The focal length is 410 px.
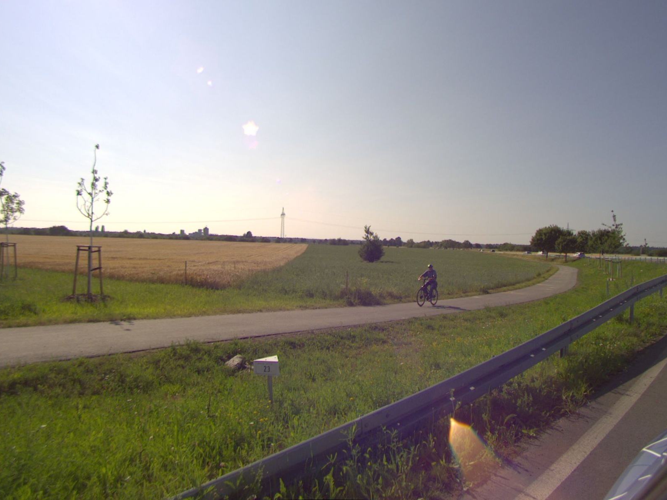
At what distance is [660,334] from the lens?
7.42 metres

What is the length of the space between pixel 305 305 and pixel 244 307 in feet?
7.58

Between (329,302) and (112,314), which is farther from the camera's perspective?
(329,302)

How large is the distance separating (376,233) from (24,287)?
64.5 meters

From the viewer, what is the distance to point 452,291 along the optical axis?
2405 centimetres

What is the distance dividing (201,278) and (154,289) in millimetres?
2340

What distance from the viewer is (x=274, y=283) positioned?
19735 millimetres

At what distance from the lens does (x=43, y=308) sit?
411 inches

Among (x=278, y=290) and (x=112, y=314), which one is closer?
(x=112, y=314)

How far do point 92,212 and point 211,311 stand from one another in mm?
5801

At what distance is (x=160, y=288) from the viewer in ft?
56.9

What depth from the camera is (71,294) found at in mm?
13417

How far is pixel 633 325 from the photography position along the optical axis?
794 centimetres

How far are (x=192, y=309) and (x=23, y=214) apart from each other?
14.9 m

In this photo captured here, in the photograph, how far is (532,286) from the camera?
112ft

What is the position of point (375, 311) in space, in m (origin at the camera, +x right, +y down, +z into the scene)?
(1.43, 2.01, 14.11)

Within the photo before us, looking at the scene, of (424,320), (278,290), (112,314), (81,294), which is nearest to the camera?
(112,314)

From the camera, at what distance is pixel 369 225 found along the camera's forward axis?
76129 millimetres

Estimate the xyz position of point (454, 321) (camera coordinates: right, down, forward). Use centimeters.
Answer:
(370, 211, 1279)

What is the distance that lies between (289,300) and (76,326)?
25.9ft

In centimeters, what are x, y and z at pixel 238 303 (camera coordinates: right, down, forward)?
(-314, 172, 1363)

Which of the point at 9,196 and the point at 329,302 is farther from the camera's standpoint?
the point at 9,196

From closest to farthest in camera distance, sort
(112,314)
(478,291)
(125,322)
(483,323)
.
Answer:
(125,322)
(112,314)
(483,323)
(478,291)
